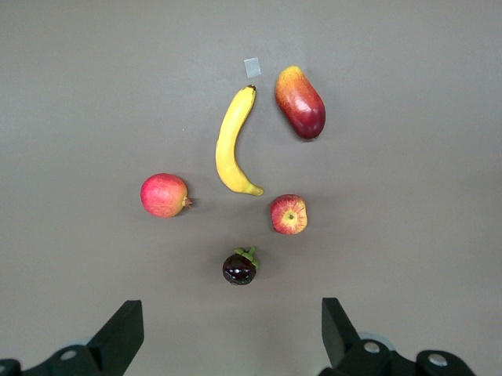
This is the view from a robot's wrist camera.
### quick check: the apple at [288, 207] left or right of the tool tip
right

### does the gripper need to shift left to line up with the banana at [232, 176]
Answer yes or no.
yes

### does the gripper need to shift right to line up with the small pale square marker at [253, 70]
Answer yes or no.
yes

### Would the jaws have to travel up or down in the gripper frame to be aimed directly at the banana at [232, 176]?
up

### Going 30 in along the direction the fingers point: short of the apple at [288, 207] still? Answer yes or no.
no

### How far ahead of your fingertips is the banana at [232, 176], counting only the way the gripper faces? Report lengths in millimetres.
368 mm

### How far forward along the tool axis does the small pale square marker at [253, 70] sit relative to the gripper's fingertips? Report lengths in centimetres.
37.9 cm

